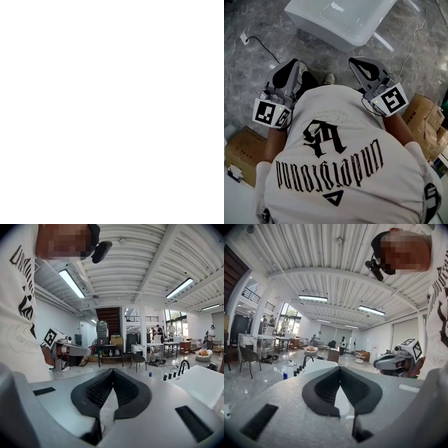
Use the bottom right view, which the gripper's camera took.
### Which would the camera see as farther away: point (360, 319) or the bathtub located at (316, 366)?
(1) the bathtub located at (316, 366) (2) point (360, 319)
2

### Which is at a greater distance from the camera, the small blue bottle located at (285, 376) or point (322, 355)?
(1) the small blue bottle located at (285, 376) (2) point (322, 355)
2

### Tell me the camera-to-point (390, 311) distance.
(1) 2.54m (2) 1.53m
1

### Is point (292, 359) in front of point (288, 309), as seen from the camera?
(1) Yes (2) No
1

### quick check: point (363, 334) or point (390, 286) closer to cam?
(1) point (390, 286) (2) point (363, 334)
1

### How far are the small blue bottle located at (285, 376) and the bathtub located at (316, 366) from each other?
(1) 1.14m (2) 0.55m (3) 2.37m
1

